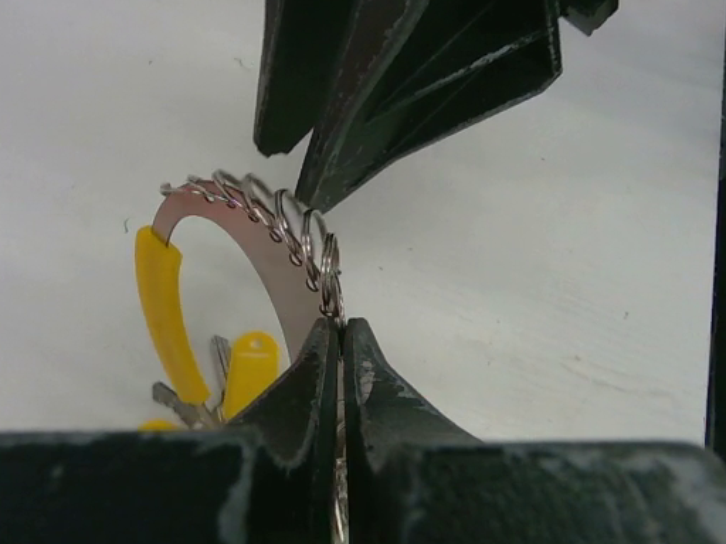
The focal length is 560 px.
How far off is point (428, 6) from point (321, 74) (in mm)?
46

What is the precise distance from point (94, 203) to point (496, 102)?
0.23 metres

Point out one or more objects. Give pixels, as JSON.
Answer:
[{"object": "keyring", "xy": [258, 247]}]

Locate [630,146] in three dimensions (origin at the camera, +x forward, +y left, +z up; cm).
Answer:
(34.9, -16.9, 7.9)

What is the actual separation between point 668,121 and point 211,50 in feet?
1.00

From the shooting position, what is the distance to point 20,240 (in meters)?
0.28

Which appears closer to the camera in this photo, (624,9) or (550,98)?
(550,98)

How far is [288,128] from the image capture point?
166mm

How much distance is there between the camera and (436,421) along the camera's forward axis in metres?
0.08

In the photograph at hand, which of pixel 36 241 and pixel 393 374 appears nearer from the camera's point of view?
pixel 393 374

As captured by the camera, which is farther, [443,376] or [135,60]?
[135,60]

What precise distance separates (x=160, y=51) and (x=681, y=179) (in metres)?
0.34

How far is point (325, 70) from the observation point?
0.515ft

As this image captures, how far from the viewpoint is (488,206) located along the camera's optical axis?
1.038 feet

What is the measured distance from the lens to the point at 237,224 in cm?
14.4

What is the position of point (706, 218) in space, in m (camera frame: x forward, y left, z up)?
(0.327, -0.202, 0.031)

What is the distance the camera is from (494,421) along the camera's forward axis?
258mm

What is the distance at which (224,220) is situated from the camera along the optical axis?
0.481 feet
